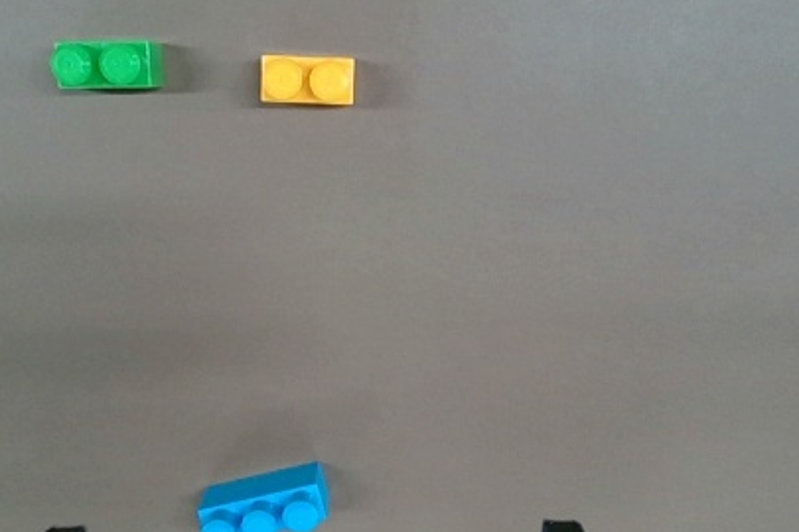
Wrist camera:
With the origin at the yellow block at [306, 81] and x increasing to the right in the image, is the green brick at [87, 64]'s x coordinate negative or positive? negative
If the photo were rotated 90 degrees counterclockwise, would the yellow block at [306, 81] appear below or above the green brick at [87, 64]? above
